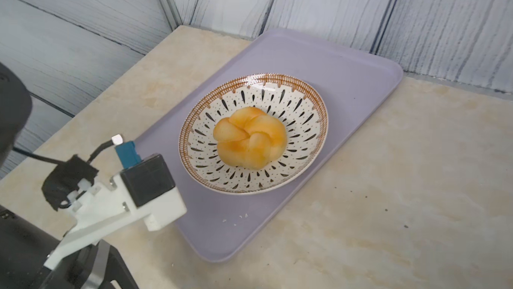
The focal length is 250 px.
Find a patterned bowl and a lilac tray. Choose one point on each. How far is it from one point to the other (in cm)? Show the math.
Patterned bowl: at (254, 98), depth ≈ 39.1 cm
Lilac tray: at (352, 89), depth ≈ 36.3 cm
Offset in the image plane ≈ 13.8 cm
Depth offset = 39.1 − 36.3 = 2.8 cm
Total distance = √(offset in the image plane² + depth offset²) = √(13.8² + 2.8²) = 14.1 cm
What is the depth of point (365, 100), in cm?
34.8
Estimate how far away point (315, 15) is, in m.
0.414
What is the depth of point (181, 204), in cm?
17.4
